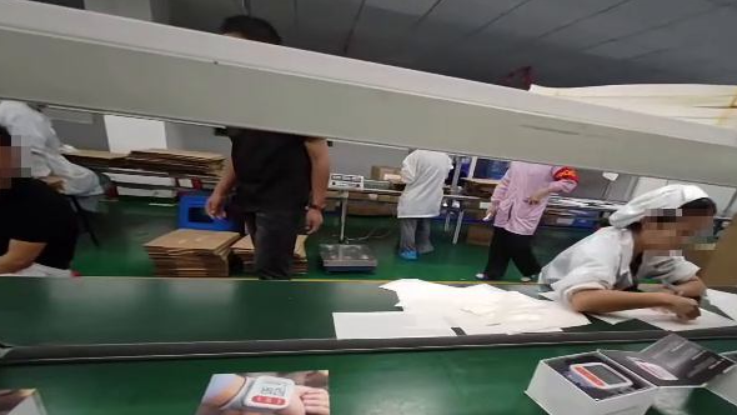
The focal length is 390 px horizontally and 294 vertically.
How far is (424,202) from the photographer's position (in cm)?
344.5

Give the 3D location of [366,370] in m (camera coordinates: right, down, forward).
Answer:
(-0.004, 0.372, 0.631)

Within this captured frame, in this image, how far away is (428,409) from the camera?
507mm

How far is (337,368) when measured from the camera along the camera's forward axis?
640 millimetres

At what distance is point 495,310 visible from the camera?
86.3 centimetres

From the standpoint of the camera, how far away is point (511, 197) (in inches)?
117.31

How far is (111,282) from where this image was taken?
1893 mm

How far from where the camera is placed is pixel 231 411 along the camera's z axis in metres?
0.347

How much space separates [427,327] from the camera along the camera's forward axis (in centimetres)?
75.4

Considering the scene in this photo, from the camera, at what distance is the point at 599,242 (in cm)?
107.5

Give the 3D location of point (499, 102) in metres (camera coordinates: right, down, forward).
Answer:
(0.088, -0.090, 0.272)

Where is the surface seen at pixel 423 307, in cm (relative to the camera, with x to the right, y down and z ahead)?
(12.8, 30.7, 86.6)

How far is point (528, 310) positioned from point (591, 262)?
0.999ft
